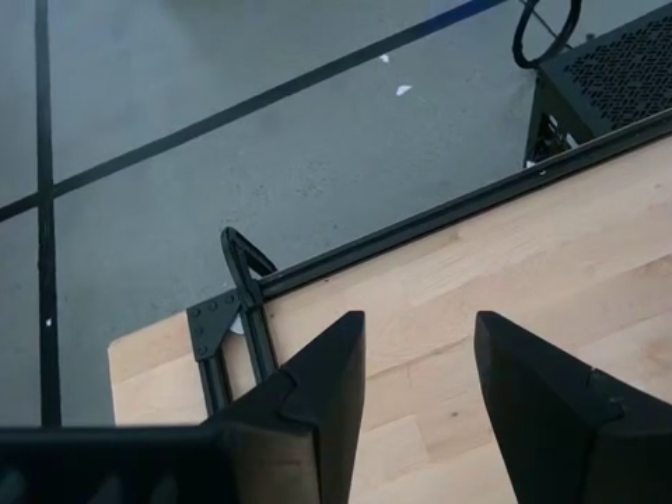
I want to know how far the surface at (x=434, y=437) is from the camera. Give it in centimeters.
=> 40.4 cm
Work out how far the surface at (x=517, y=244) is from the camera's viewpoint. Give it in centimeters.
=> 44.5 cm
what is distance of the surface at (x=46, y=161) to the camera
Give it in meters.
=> 2.075 m
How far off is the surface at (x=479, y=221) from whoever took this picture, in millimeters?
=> 465 mm
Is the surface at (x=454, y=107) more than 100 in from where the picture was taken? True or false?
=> False
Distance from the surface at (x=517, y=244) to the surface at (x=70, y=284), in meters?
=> 1.768 m
